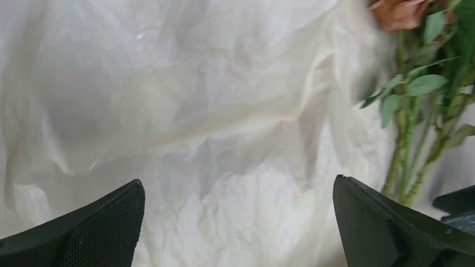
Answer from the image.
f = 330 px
Which way, and how far, should the hand shift sideways to be centered on the wrapping paper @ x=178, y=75 (millimeters)?
Left 40 millimeters.
Which side would I find the bouquet on relative to my fingers, left or right?
Right.
How far should the end effector advance along its axis to be level with the bouquet (millimeters)?
183 millimeters.
